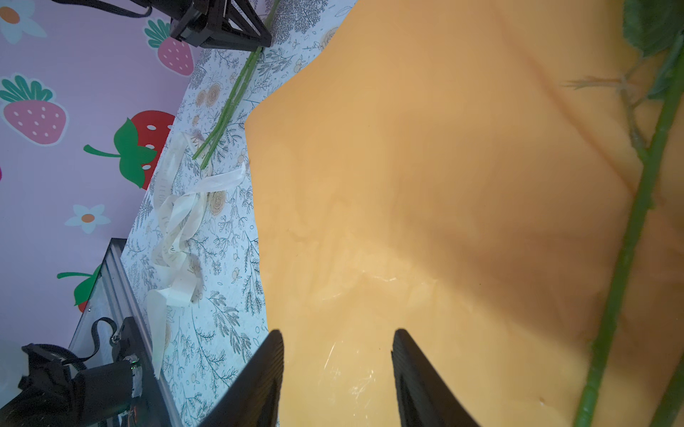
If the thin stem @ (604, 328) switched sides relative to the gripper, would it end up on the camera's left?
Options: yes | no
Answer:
yes
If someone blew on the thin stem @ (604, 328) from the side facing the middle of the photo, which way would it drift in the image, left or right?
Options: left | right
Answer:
right
